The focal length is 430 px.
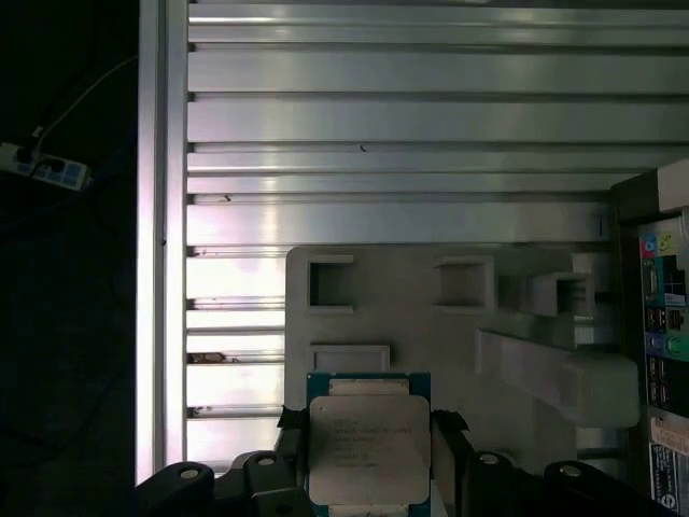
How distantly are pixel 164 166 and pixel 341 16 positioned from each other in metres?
0.183

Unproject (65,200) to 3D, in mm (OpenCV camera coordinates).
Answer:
(-737, -170, 1121)

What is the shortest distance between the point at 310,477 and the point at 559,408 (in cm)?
11.9

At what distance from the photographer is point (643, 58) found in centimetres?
34.2

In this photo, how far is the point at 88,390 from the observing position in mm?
1109

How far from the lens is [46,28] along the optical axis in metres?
1.157

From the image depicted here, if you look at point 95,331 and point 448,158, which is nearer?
point 448,158

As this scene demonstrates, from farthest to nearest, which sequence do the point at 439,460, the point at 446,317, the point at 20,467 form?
the point at 20,467 > the point at 446,317 > the point at 439,460

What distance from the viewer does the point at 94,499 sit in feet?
3.613

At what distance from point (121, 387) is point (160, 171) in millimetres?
983

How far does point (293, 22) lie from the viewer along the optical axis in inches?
13.13

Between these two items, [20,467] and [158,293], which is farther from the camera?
[20,467]

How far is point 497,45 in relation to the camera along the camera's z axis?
0.339 m

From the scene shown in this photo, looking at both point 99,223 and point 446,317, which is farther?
point 99,223

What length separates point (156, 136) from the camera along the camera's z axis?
1.059ft

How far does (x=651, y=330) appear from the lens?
0.994 feet

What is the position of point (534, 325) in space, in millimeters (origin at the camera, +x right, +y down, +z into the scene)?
(145, 46, 320)

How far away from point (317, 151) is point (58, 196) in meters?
1.084

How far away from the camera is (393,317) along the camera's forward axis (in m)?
0.315

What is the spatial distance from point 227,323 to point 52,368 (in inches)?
41.89

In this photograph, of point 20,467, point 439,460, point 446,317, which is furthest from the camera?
point 20,467

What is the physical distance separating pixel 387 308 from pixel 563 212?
15.8 centimetres

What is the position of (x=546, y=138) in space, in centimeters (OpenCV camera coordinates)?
(16.1, -10.0, 33.4)
